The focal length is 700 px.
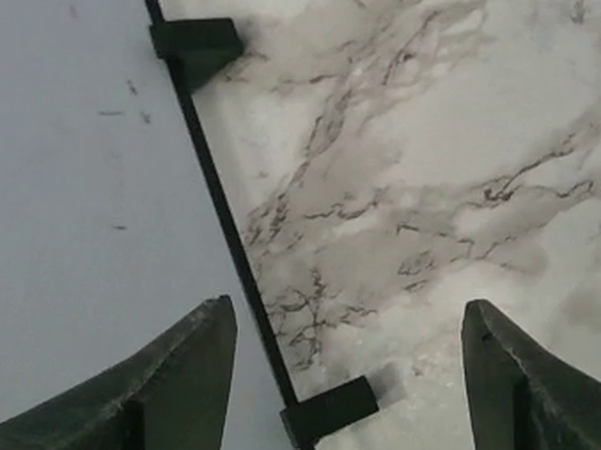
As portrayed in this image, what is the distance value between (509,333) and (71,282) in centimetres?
14.0

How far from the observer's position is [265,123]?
0.265 meters

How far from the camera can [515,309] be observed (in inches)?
8.39

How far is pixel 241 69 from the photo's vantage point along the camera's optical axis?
0.271m

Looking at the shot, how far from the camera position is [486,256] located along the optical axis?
8.58 inches

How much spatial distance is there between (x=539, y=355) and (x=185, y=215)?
155mm

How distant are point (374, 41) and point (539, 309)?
0.106 metres

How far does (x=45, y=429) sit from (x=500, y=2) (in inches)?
7.30

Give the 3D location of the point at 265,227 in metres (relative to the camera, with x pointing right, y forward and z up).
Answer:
(-0.013, 0.266, -0.001)

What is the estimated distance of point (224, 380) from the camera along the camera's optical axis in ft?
0.485

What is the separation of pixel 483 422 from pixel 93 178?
15.5cm

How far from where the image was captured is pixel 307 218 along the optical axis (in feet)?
0.838

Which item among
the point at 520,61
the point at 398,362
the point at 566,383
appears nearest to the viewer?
the point at 566,383

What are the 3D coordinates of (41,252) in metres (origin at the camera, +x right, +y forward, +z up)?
(-0.075, 0.212, -0.008)

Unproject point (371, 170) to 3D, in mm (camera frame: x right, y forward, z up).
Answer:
(25, 241, 19)

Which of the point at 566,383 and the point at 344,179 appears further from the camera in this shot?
the point at 344,179

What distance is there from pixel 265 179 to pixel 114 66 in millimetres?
66

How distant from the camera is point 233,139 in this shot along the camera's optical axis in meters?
0.274

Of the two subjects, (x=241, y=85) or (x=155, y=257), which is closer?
(x=155, y=257)

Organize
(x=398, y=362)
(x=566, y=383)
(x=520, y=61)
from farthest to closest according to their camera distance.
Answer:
(x=398, y=362), (x=520, y=61), (x=566, y=383)

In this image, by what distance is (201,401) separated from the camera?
0.423 feet

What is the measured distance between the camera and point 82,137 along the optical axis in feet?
0.764
